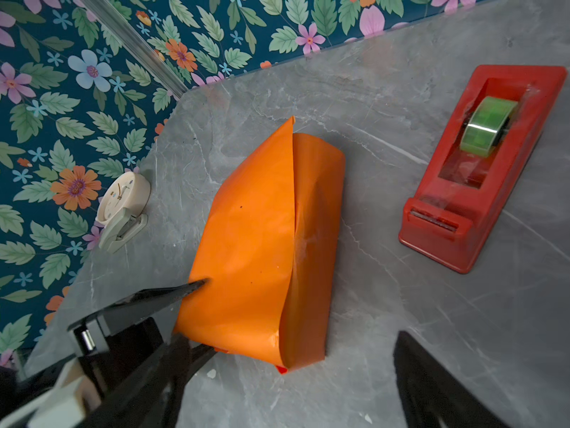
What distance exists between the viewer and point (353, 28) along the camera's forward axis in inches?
16.29

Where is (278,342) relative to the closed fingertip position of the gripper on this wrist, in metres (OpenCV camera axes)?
(-0.005, 0.035, 0.072)

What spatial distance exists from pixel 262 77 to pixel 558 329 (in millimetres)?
557

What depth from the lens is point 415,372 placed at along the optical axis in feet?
0.257

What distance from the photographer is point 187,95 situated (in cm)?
70.3

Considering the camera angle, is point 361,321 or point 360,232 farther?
point 360,232

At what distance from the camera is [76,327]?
7.71 inches

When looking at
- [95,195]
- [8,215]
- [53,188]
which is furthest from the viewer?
[95,195]

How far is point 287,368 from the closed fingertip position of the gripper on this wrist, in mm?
95

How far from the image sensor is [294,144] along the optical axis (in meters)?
0.241

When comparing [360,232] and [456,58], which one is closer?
[360,232]

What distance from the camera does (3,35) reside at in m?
0.490

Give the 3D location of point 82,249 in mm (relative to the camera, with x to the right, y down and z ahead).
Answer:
(-543, 87, 637)

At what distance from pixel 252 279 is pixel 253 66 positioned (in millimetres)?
550

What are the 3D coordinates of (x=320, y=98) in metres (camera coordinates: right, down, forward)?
(0.059, -0.181, 0.398)

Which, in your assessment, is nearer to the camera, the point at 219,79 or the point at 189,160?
the point at 189,160

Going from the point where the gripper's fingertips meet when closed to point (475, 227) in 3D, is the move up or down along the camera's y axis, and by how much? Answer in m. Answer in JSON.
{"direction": "up", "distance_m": 0.039}

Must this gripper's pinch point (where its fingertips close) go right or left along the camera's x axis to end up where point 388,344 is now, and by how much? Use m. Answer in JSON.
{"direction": "right", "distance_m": 0.090}

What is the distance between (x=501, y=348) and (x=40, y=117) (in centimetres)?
87.0

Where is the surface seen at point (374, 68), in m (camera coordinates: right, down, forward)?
(0.138, -0.209, 0.365)

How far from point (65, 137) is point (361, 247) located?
739mm

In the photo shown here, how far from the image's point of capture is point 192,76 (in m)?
0.705

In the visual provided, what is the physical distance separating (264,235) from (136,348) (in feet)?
0.515

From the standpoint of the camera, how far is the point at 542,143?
0.708 ft

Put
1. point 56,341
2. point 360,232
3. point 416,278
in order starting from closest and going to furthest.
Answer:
point 416,278 < point 360,232 < point 56,341

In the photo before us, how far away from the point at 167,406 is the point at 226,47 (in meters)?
0.661

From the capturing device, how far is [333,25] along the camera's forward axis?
43.2 centimetres
